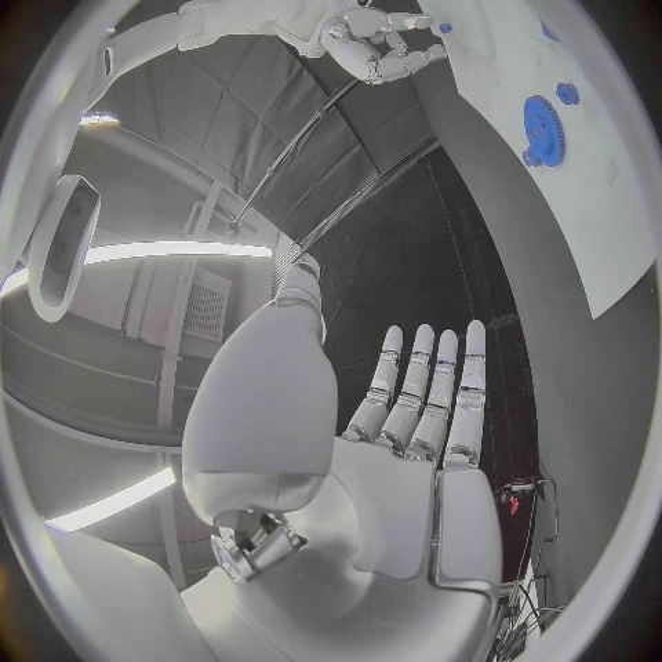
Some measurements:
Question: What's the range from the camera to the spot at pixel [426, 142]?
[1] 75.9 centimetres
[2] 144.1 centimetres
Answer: [1] 75.9 centimetres

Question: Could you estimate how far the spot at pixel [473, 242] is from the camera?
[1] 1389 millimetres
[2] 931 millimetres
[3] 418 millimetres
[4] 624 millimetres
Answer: [4] 624 millimetres

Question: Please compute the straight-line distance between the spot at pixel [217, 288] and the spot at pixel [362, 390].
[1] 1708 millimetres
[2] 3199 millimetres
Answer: [1] 1708 millimetres

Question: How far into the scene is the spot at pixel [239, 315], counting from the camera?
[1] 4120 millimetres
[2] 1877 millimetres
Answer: [2] 1877 millimetres

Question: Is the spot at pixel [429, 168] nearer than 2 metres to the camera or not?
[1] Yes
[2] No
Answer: [1] Yes

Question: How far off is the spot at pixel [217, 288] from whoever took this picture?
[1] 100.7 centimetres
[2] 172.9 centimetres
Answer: [2] 172.9 centimetres

